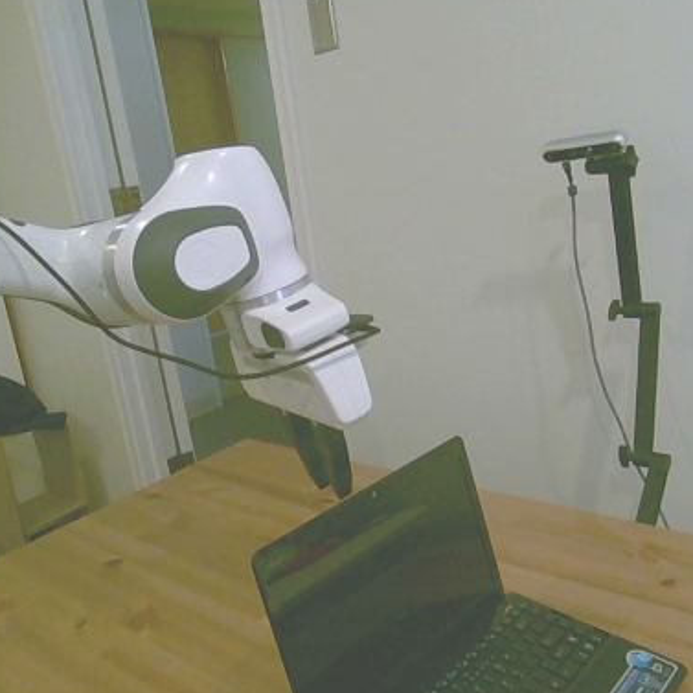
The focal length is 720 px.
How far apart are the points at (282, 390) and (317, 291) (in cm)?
10.6
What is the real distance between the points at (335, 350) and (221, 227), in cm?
13.8
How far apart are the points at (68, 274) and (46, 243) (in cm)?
3.0
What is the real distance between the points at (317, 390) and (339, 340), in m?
0.048
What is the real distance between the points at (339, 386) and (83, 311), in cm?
23.1
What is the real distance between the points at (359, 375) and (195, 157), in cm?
22.7
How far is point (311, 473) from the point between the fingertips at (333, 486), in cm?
2.7
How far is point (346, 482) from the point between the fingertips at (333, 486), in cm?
3.2
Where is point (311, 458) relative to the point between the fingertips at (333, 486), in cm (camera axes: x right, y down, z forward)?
-2.3, -2.7, 0.5
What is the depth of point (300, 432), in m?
0.730
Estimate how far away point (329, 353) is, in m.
0.609
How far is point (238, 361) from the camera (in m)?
0.754
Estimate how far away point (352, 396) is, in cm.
61.5
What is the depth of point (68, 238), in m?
0.616
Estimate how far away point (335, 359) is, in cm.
60.9
